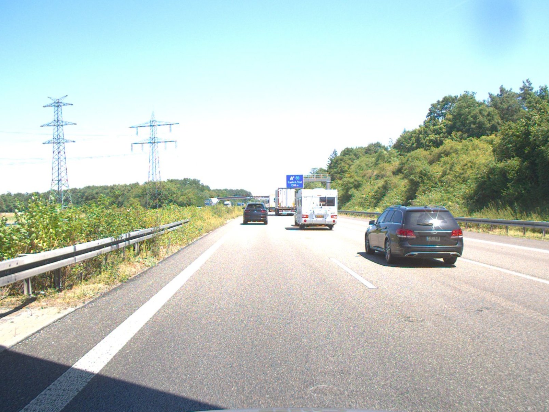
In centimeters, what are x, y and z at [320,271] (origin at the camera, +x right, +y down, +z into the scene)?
(106, 144, 1278)

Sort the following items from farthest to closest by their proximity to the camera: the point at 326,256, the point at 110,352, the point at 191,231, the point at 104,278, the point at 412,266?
the point at 191,231, the point at 326,256, the point at 412,266, the point at 104,278, the point at 110,352

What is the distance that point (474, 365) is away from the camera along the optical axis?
5376 mm

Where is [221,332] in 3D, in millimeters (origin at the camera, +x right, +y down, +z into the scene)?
(-640, 1456, 6693)

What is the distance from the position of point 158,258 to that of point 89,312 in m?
7.84

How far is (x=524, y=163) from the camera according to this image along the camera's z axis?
37882 millimetres

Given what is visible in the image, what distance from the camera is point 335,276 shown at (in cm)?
1200

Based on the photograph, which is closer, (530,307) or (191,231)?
(530,307)

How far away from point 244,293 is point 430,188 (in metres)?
53.6

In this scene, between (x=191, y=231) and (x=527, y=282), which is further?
(x=191, y=231)

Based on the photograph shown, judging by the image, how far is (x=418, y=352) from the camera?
19.5ft

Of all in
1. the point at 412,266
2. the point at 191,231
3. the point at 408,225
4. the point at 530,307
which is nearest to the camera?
the point at 530,307

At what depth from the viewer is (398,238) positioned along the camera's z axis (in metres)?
13.8

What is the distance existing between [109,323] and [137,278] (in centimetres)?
448

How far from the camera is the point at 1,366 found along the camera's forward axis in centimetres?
527

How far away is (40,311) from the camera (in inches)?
306

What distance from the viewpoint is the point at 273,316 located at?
300 inches

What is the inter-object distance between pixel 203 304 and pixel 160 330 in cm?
170

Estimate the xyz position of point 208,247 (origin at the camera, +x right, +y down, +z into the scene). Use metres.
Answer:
(-2.39, 1.42, 20.12)

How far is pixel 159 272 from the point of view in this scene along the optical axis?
12.8 metres

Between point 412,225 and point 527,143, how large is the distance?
31146 millimetres

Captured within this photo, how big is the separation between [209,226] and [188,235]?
9054mm

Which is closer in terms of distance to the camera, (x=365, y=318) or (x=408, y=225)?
(x=365, y=318)
